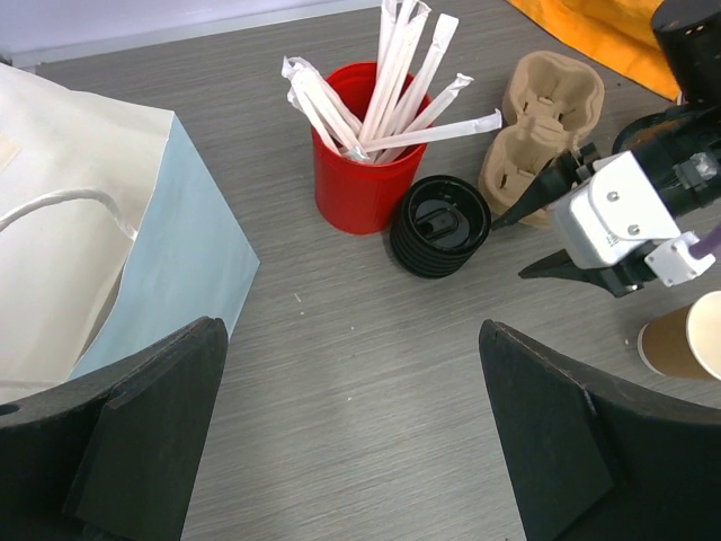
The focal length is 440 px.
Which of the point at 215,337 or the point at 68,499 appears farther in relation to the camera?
the point at 215,337

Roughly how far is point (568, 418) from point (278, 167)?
1.573 ft

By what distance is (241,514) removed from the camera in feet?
1.37

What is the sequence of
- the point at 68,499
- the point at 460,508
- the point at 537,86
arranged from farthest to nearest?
1. the point at 537,86
2. the point at 460,508
3. the point at 68,499

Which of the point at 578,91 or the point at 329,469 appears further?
the point at 578,91

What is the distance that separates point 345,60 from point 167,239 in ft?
1.40

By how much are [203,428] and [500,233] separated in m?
0.45

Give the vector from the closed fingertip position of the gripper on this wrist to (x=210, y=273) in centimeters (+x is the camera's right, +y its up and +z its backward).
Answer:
(-10.9, 1.8, -17.9)

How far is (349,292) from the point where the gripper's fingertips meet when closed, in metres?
0.34

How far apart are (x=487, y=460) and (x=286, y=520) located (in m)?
0.20

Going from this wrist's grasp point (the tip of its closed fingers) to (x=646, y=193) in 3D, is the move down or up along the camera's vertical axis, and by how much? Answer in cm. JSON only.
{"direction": "up", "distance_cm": 5.9}

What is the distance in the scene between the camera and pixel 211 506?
0.42m

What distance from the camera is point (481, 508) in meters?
0.43

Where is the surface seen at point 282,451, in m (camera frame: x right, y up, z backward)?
(-0.078, -0.176, -0.434)

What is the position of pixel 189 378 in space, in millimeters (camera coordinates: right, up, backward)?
(-45, -28, -117)

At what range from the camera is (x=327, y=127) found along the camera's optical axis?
1.236ft

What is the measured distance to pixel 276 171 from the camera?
519 millimetres

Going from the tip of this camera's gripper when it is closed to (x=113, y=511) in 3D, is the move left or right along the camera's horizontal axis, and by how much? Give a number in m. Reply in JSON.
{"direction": "left", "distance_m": 0.043}

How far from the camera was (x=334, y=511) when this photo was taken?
1.387 feet

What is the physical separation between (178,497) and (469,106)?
55.7cm

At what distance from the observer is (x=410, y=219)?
1.405 ft

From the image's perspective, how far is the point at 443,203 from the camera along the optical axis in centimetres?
46.1

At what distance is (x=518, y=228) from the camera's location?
0.52m

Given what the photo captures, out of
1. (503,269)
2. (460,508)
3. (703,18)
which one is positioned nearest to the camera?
(703,18)

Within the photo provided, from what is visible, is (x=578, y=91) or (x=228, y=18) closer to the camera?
(x=578, y=91)

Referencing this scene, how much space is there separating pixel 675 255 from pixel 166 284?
26.2cm

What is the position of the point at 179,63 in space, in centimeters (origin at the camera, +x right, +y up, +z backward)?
(-23.0, 26.4, -55.3)
